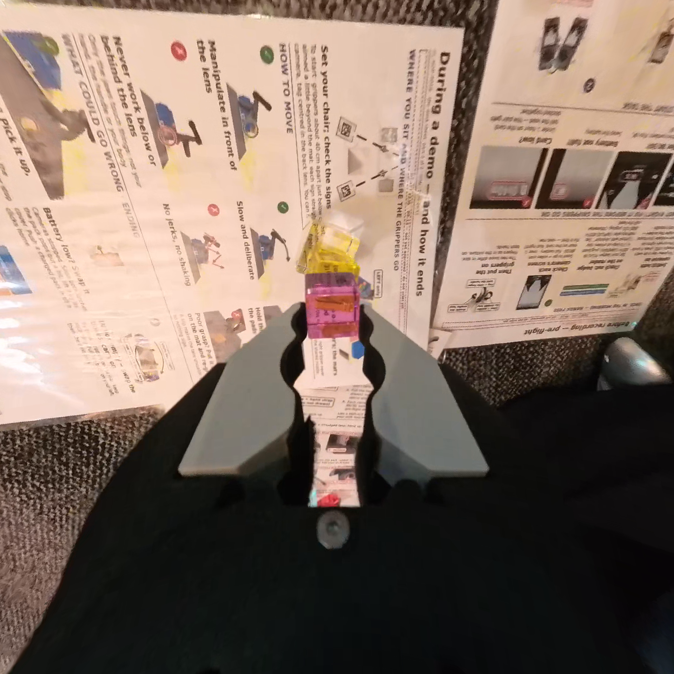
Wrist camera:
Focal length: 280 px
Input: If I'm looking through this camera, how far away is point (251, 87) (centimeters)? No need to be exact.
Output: around 19 centimeters
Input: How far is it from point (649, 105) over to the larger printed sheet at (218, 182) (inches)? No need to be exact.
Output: around 14 inches
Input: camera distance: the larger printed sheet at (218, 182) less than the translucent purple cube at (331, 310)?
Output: no
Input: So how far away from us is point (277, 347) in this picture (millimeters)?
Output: around 102 millimeters
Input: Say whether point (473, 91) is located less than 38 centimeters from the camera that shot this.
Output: yes
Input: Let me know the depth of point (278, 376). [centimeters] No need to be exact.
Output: around 9 centimeters
